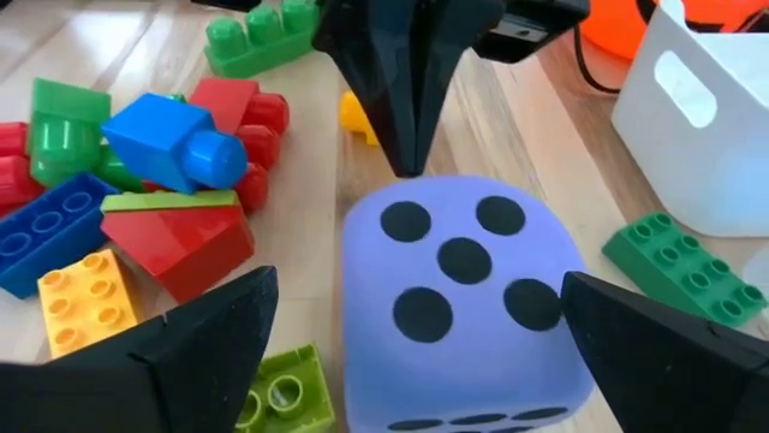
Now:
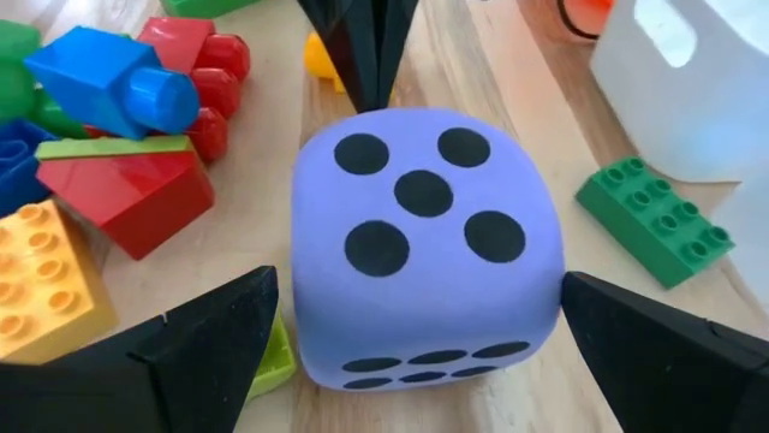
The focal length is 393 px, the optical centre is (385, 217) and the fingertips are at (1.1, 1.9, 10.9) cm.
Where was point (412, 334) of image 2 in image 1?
[457, 398]
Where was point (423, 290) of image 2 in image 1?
[465, 357]
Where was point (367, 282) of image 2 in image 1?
[413, 347]
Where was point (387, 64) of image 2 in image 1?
[424, 132]
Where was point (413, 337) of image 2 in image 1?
[459, 401]
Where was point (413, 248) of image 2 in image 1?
[456, 314]
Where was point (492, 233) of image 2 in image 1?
[529, 301]
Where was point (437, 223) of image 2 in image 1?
[478, 290]
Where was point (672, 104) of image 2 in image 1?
[694, 161]
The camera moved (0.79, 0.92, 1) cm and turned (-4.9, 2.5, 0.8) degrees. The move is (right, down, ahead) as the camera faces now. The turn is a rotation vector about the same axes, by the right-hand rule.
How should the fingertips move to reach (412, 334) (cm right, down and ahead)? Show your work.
Match in image 1: (457, 398)
Lens distortion: small
Corrected for the turn = (457, 398) rotated by (4.9, -2.5, -0.8) degrees = (439, 357)
Shift in x = 439 − 412 = 27 px
Pixels from centre = 439 − 385 = 54 px
Depth = (focal length × move right − pixels from centre × move ahead) ÷ shift = (393 × 0.79 − 54 × 1) ÷ 27 = (310.47 − 54) ÷ 27 = 256.47 ÷ 27 = 9.5 cm
Right of the camera = (x − centre x) × depth ÷ focal length = (412 − 385) × 9.5 ÷ 393 = 0.7 cm
Down from the camera = (y − centre y) × depth ÷ focal length = (334 − 217) × 9.5 ÷ 393 = 2.8 cm
Offset = (right, down, depth) − fingertips = (0.7, 2.8, 9.5) − (1.1, 1.9, 10.9) = (-0.4, 0.9, -1.4) cm
If I closed now, would that point be between the fingertips? yes
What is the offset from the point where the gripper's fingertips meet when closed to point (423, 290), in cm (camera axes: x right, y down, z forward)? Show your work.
Match in image 1: (465, 357)
Lens distortion: small
Corrected for the turn = (465, 357) rotated by (4.9, -2.5, -0.8) degrees = (447, 318)
Shift in y = 318 − 290 = 28 px
Pixels from centre = 318 − 217 = 101 px
Depth = (focal length × move down − pixels from centre × move ahead) ÷ shift = (393 × 0.92 − 101 × 1) ÷ 28 = (361.56 − 101) ÷ 28 = 260.56 ÷ 28 = 9.3 cm
Right of the camera = (x − centre x) × depth ÷ focal length = (423 − 385) × 9.3 ÷ 393 = 0.9 cm
Down from the camera = (y − centre y) × depth ÷ focal length = (290 − 217) × 9.3 ÷ 393 = 1.7 cm
Offset = (right, down, depth) − fingertips = (0.9, 1.7, 9.3) − (1.1, 1.9, 10.9) = (-0.2, -0.2, -1.6) cm
If I closed now, would that point be between the fingertips? yes
